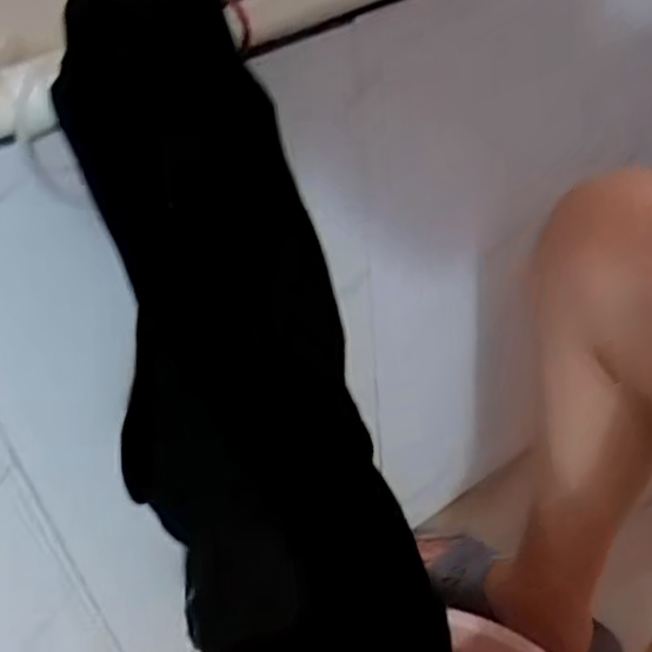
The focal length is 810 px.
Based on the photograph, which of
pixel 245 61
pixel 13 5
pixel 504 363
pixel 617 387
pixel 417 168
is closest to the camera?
pixel 13 5

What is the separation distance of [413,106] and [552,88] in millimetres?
203

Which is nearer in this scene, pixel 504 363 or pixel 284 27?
pixel 284 27

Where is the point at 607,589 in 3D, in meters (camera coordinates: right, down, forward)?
(0.297, 0.277, 0.822)

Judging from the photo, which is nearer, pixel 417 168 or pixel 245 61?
pixel 245 61

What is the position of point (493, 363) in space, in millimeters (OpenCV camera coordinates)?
(188, 42, 895)

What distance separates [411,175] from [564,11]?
0.200 m

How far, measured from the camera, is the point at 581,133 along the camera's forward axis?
0.842 m

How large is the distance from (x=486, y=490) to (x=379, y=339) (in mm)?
366

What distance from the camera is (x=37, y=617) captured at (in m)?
0.663

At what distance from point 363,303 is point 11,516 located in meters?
0.328

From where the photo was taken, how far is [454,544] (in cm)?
92.6

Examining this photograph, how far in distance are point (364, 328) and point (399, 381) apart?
0.108 m

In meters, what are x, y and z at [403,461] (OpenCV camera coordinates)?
(0.087, 0.154, 0.904)

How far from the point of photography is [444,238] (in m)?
0.740

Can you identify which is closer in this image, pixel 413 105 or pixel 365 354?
pixel 413 105

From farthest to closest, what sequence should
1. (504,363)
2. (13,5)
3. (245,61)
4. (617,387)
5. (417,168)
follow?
(504,363) → (417,168) → (617,387) → (245,61) → (13,5)

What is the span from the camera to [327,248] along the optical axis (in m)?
0.668

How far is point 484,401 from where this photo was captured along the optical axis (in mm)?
926

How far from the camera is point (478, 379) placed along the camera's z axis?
895 mm

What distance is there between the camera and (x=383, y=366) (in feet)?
2.531

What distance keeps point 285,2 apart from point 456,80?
0.199m

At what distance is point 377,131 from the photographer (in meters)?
0.628
